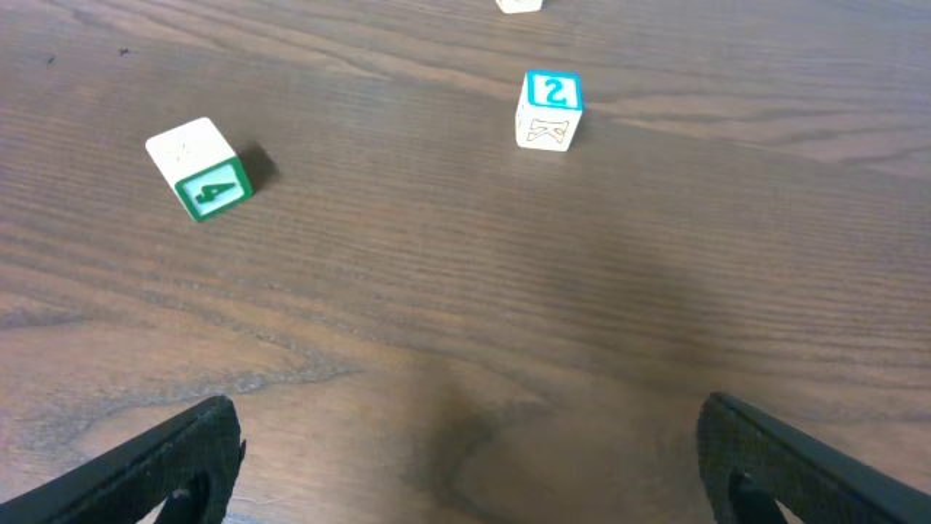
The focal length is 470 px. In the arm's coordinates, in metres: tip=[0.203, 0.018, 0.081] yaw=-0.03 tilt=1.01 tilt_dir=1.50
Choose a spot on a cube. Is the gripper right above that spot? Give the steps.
Cube: at (195, 159)
Going straight down, the gripper lands at: (441, 494)
Offset right in the picture ≈ -0.115 m
Offset up in the picture ≈ 0.127 m
Picture right, in the arm's axes = (cos(yaw), sin(yaw)) = (cos(-0.03), sin(-0.03)) = (1.000, -0.030)
Picture up, in the arm's axes = (-sin(yaw), cos(yaw)) = (0.030, 1.000)
Move = offset right * picture right + offset up * picture up = -0.115 * (1.000, -0.030) + 0.127 * (0.030, 1.000) = (-0.111, 0.130) m
New position = tip + move = (0.203, 0.018) + (-0.111, 0.130) = (0.092, 0.148) m
Length of the move = sqrt((-0.111)^2 + 0.130^2) = 0.171 m
Lined up (within 0.02 m)? 0.171 >= 0.02, so no
